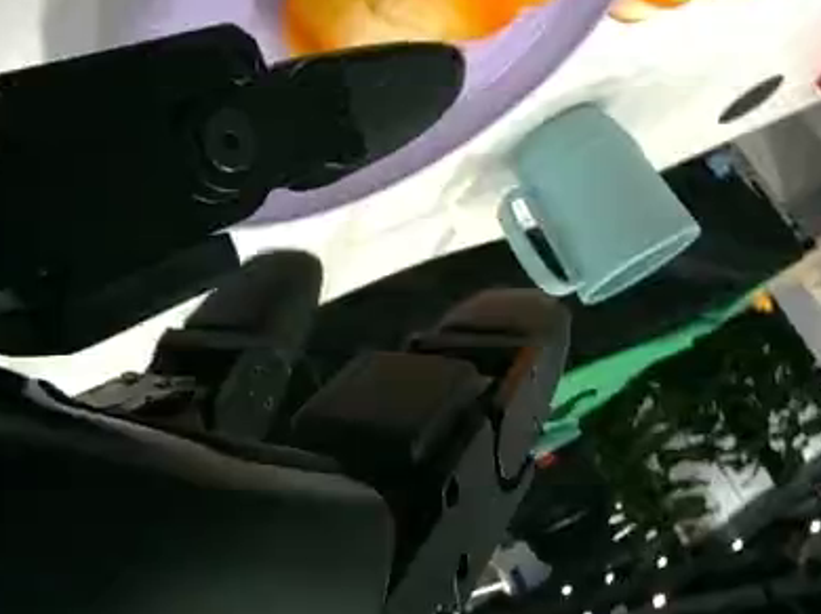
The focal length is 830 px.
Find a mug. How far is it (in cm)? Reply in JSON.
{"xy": [607, 213], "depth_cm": 44.7}
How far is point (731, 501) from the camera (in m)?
3.956
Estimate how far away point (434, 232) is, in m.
0.538
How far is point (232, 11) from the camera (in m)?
0.238
